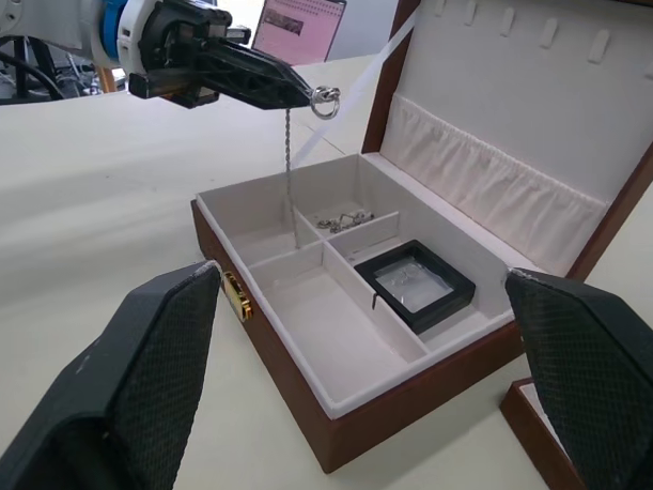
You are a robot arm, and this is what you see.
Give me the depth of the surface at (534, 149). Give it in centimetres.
About 28.3 cm.
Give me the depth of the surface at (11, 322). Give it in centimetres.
About 30.3 cm.
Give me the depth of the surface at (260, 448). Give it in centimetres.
About 23.8 cm.
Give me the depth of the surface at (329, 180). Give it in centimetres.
About 39.4 cm.
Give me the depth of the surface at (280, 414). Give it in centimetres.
About 25.4 cm.
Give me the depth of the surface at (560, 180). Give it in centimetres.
About 27.1 cm.
